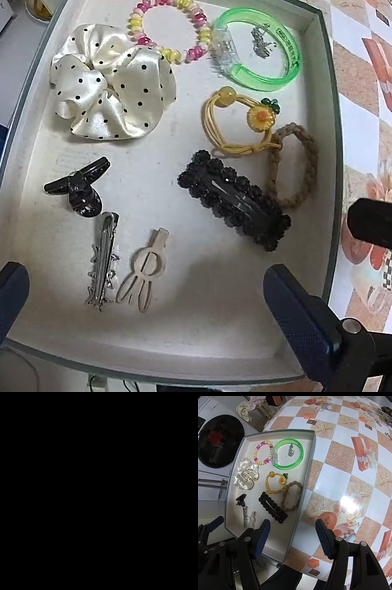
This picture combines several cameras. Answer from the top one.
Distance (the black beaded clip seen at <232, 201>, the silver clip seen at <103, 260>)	0.09 m
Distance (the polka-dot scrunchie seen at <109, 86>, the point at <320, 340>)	0.16 m
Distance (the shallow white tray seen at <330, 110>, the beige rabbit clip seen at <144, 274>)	0.18 m
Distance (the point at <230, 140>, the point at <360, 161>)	0.13 m
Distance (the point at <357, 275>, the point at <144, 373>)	0.18 m
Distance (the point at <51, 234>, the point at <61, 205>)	0.02 m
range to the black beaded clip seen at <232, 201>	0.18 m
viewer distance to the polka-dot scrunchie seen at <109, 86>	0.15 m
